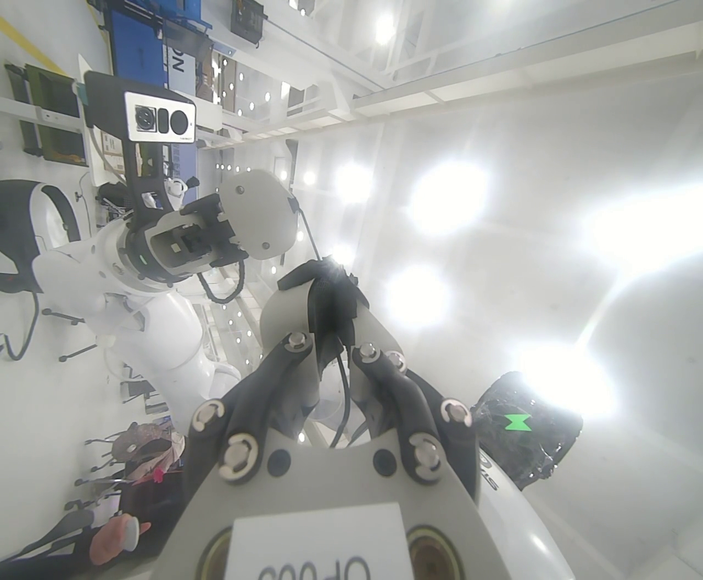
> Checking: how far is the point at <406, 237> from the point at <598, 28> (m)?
That's roughly 2.612m.
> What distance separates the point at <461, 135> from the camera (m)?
3.358m, roughly.
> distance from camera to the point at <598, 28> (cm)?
Roughly 210.2cm.
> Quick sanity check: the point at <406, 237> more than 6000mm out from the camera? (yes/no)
no
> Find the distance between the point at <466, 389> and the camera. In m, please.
I'd say 3.387m.
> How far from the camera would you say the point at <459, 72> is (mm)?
Approximately 3218mm.
